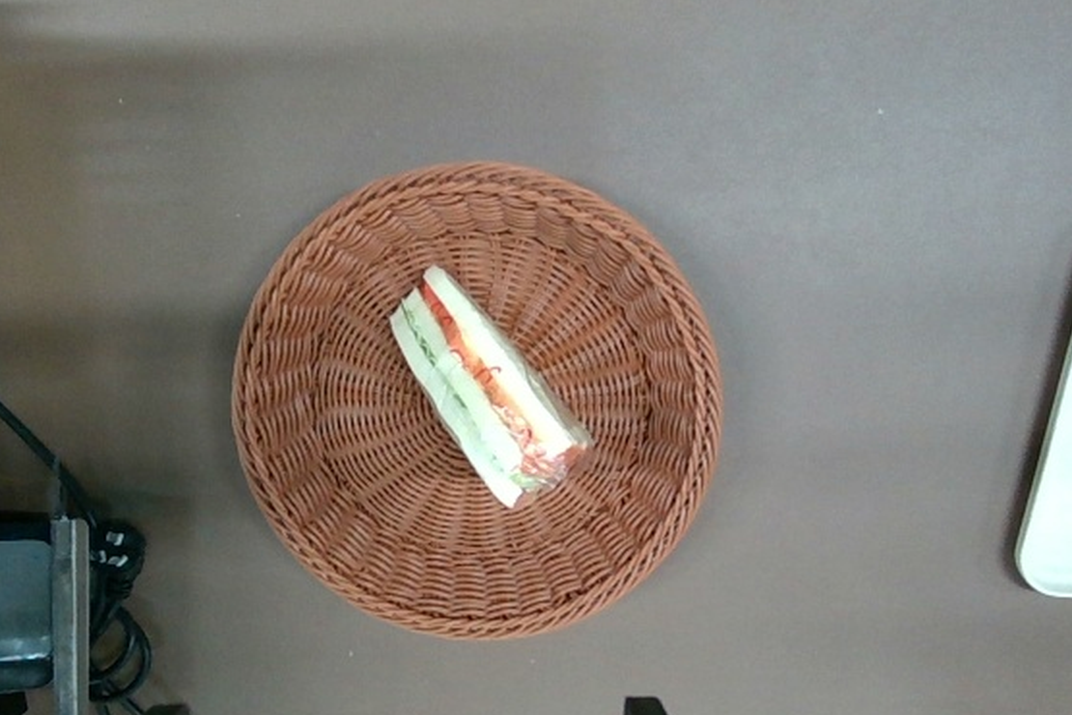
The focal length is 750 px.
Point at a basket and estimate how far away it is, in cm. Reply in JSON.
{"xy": [360, 480], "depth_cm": 49.4}
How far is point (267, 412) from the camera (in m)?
0.454
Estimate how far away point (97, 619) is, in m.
0.500
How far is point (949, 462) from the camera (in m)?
0.508
